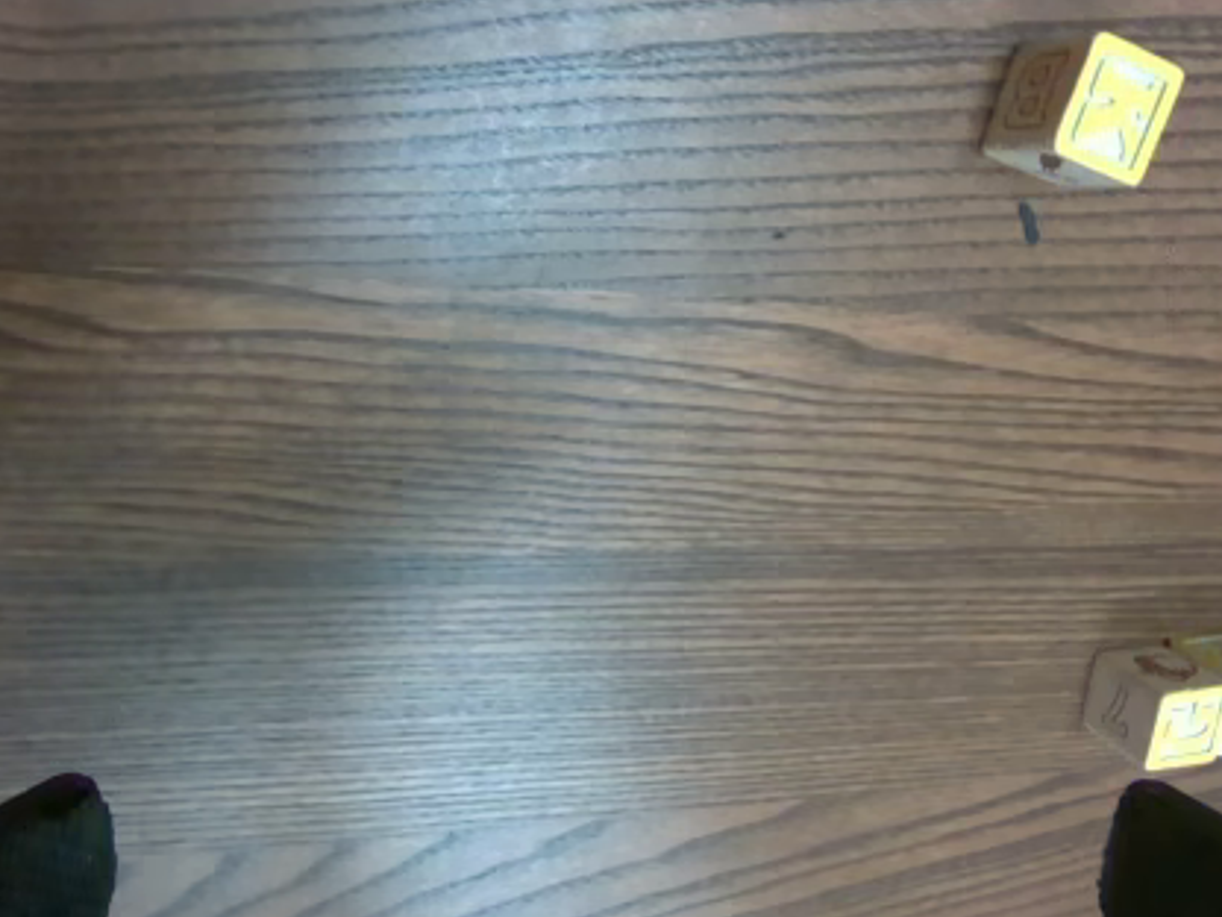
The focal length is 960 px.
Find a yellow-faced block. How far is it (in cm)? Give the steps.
Position in the image: (1091, 92)
Opposite edges: (1008, 78), (1158, 138)
Apparent span = √((1158 − 1008)² + (138 − 78)²) = 162 px
Real span ≈ 4.1 cm
Depth = focal length × real span ÷ apparent span = 960 × 4.1 ÷ 162 = 24.3 cm
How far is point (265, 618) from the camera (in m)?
0.254
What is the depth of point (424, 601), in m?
0.264
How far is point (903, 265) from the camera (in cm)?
26.9
